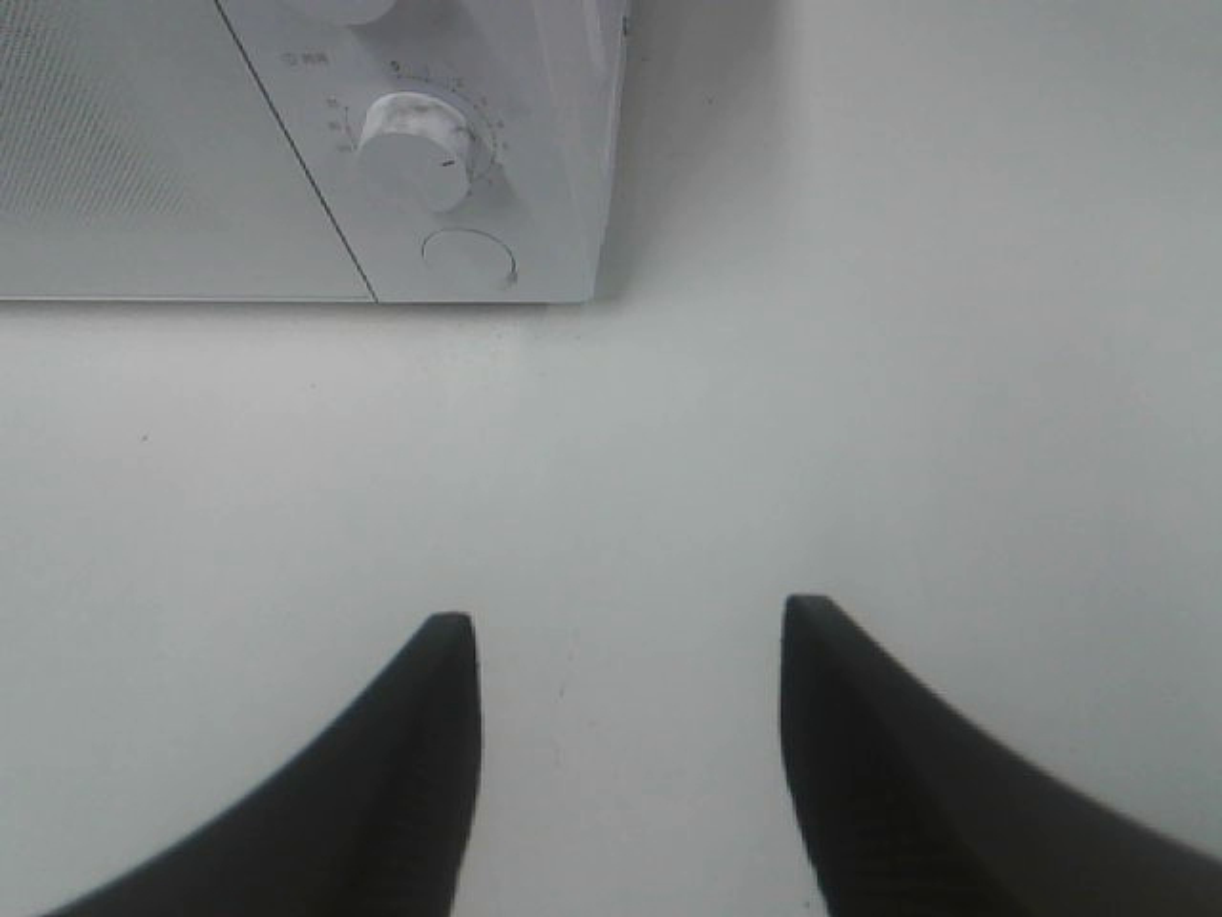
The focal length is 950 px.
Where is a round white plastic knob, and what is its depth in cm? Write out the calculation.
Location: (417, 153)
Edge pixels: (364, 131), (473, 167)
Size in pixels = sqrt((473 - 364)**2 + (167 - 131)**2) = 115 px
Actual size ~ 3.4 cm
Depth = focal length * actual size / size in pixels = 950 * 3.4 / 115 = 28.1 cm
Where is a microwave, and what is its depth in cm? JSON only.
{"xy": [337, 151], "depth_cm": 32.0}
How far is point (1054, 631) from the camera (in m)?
0.33
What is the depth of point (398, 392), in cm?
39.6
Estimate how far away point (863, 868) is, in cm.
9.0
